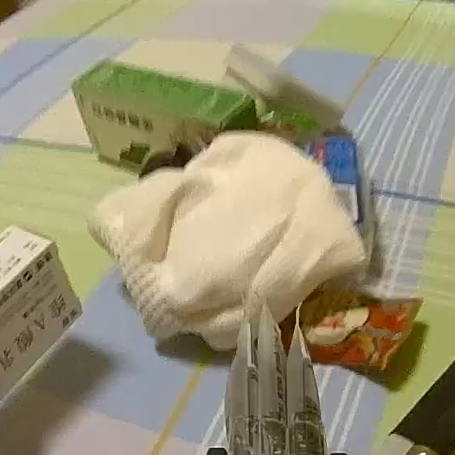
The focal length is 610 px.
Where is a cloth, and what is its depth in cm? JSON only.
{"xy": [253, 217], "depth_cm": 22.9}
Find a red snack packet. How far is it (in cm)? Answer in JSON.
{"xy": [349, 327], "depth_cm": 23.5}
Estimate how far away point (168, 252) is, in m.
0.235
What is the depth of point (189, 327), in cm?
23.5
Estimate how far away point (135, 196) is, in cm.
24.3
